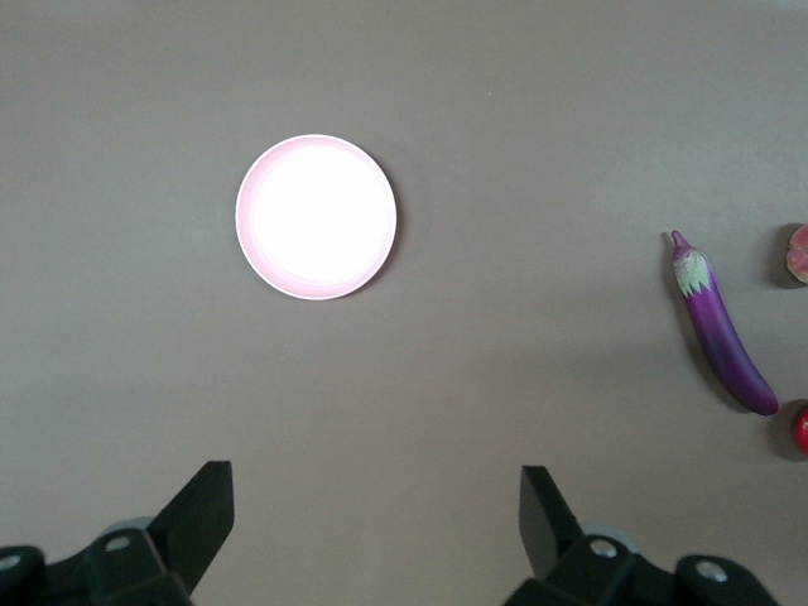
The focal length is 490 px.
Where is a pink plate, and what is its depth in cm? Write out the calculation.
Position in the image: (316, 205)
Endpoints: (316, 135), (316, 298)
Span in the image = 298 - 135 = 163 px
Real span: about 19.7 cm
Distance from the camera = focal length * real span / span in the image = 490 * 19.7 / 163 = 59.2 cm
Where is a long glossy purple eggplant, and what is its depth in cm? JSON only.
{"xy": [725, 352], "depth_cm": 57.2}
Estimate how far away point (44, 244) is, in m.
0.644
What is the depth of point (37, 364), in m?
0.664
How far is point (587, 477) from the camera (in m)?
0.628
